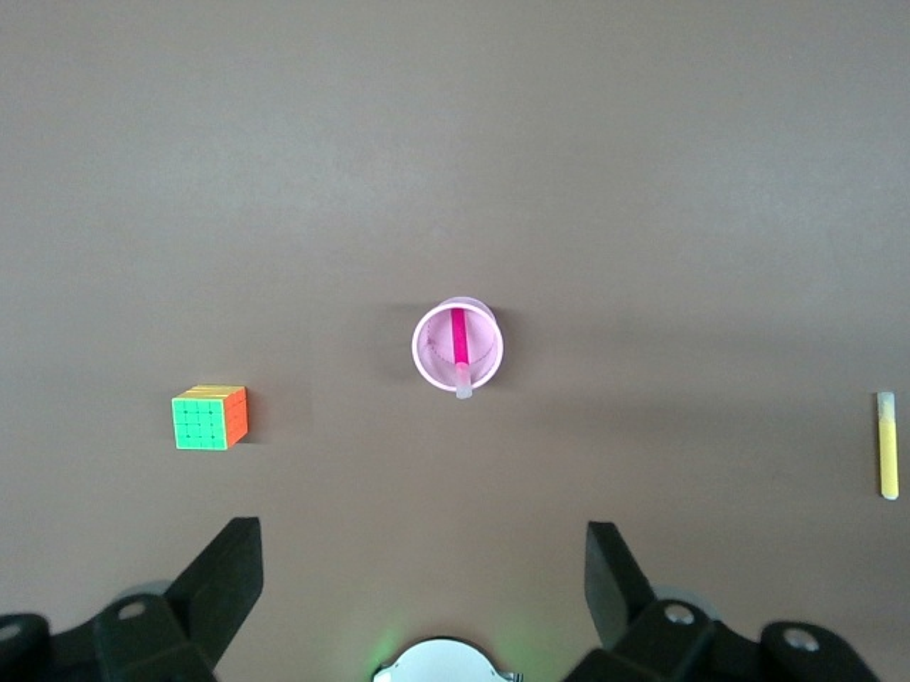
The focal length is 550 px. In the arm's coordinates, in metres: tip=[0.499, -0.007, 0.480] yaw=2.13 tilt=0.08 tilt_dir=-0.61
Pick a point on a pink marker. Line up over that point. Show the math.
Pink marker: at (459, 326)
Spot straight below the gripper: (480, 352)
Gap right in the picture ≈ -0.019 m
Gap up in the picture ≈ 0.033 m
Picture right, in the arm's axes = (cos(yaw), sin(yaw)) = (cos(2.13), sin(2.13)) = (-0.531, 0.848)
Picture up, in the arm's axes = (-sin(yaw), cos(yaw)) = (-0.848, -0.531)
Move = gap right * picture right + gap up * picture up = -0.019 * (-0.531, 0.848) + 0.033 * (-0.848, -0.531) = (-0.018, -0.034) m
Goal = tip + move = (0.499, -0.007) + (-0.018, -0.034) = (0.481, -0.041) m
Length of the move = sqrt((-0.018)^2 + (-0.034)^2) = 0.038 m
Lined up before the move (within 0.02 m)? 0.038 >= 0.02, so no
